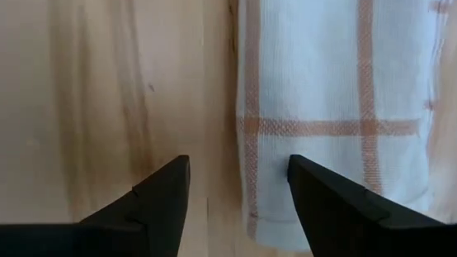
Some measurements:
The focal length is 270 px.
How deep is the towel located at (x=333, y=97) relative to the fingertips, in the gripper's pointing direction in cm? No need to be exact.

2 centimetres

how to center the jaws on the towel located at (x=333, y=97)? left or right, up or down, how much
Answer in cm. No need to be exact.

right by 4 centimetres / up by 2 centimetres

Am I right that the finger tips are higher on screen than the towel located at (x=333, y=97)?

no

